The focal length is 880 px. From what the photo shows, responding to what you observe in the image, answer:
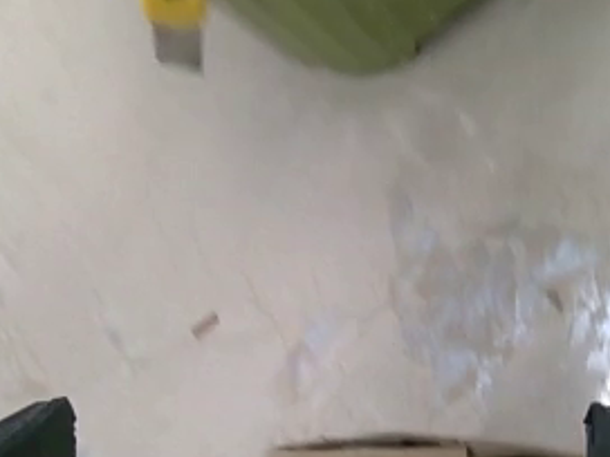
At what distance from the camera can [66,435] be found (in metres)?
0.148

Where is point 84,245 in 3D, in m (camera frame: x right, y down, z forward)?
(-0.135, 0.011, 0.550)

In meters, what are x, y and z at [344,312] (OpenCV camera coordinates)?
(0.021, 0.044, 0.458)

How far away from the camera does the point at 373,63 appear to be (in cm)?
46.0

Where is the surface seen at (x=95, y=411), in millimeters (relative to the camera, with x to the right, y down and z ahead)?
(-122, 107, 515)

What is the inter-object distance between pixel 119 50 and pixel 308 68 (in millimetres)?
141

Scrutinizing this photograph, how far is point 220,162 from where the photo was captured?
1.700 ft

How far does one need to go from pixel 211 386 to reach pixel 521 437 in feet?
0.572

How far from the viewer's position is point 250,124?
0.516 metres

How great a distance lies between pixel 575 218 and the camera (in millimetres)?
414

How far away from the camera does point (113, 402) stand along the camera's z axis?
0.510m

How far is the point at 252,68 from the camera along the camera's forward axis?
0.525m

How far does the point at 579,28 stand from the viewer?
0.438 m

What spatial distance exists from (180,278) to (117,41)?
172mm

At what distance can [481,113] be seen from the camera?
0.451 m

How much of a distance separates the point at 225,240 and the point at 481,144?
0.155 meters
